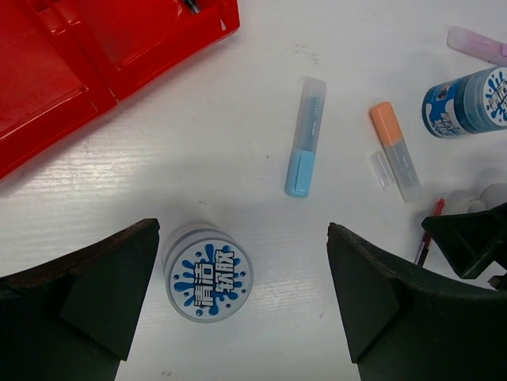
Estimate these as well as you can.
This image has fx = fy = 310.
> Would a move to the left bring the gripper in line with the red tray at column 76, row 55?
Yes.
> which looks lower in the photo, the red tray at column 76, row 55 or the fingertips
The fingertips are lower in the photo.
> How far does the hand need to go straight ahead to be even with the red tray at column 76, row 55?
Close to 104 mm.
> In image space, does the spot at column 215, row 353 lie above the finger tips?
No.
